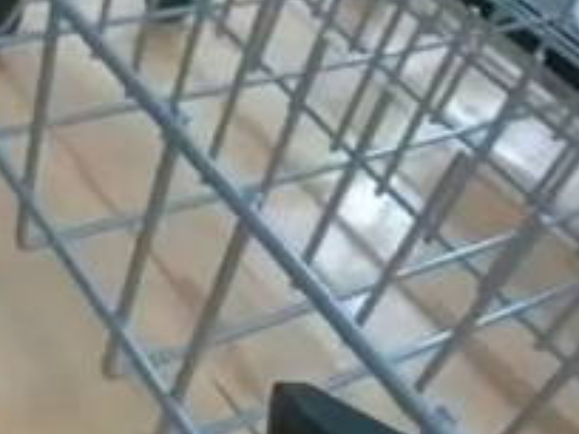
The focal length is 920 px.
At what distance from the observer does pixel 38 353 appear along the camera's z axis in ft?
1.174

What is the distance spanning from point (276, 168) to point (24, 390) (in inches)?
7.15

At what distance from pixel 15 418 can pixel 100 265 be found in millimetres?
91

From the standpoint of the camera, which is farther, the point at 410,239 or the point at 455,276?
the point at 455,276

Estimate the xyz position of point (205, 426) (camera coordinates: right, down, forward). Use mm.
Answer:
(-32, 81, 357)

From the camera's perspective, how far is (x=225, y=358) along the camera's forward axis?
1.275 feet

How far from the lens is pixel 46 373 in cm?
35.2

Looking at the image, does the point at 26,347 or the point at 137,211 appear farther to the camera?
the point at 137,211

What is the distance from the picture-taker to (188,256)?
0.426 m

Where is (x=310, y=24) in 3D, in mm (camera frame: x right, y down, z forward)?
(10, -123, 619)

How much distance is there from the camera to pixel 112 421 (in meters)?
0.346

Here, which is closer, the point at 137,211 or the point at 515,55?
the point at 137,211

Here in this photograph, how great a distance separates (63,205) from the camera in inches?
16.65

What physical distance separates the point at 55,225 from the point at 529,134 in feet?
0.980

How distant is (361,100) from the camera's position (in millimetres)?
564

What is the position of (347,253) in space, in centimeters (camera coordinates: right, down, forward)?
(2.5, 1.8, 46.3)

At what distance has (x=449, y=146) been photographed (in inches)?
21.83

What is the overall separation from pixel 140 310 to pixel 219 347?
0.121ft

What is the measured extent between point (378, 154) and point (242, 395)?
7.40 inches

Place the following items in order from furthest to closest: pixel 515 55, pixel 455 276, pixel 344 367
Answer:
pixel 515 55, pixel 455 276, pixel 344 367

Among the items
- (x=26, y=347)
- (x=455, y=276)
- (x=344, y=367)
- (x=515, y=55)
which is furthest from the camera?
(x=515, y=55)

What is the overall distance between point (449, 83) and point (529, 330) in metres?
0.201

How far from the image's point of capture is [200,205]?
452 millimetres
